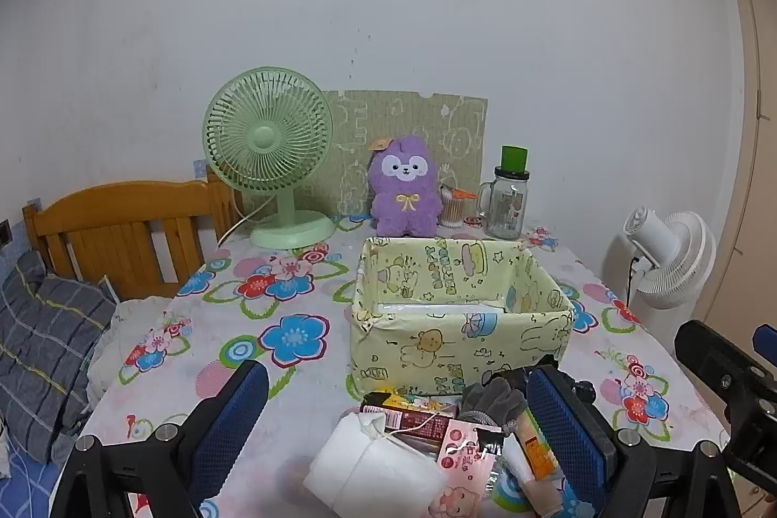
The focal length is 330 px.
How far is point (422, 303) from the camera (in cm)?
41.7
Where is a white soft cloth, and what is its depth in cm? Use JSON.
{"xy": [380, 483], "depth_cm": 18.6}
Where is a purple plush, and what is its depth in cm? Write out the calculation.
Position in the image: (403, 174)
Opposite edges: (373, 189), (437, 185)
Size in the image = sqrt((437 - 373)**2 + (189 - 185)**2) = 64 px
Real size ~ 12.9 cm
Distance = focal length * real size / size in the image = 330 * 12.9 / 64 = 66.5 cm
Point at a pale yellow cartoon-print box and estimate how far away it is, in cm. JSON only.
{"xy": [403, 352], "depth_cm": 26.8}
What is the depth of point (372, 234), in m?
0.658
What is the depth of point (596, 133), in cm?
69.2
